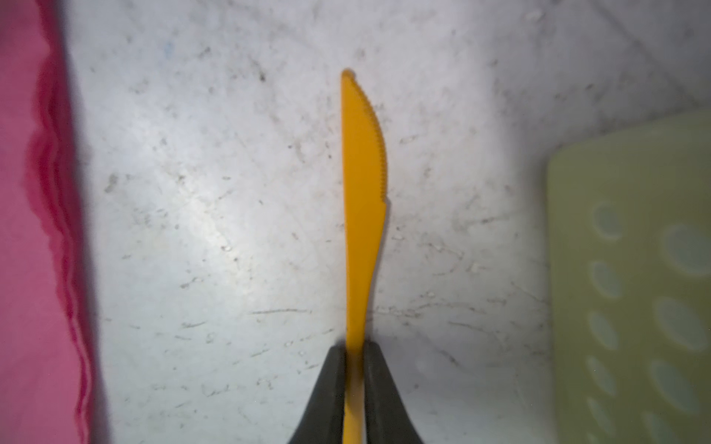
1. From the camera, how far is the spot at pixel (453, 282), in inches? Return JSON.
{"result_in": 3.5}
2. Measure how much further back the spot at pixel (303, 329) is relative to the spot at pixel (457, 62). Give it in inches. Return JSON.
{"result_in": 0.9}
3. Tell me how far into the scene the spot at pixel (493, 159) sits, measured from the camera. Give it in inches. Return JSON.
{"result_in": 3.1}
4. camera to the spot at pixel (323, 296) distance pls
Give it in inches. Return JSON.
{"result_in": 3.5}
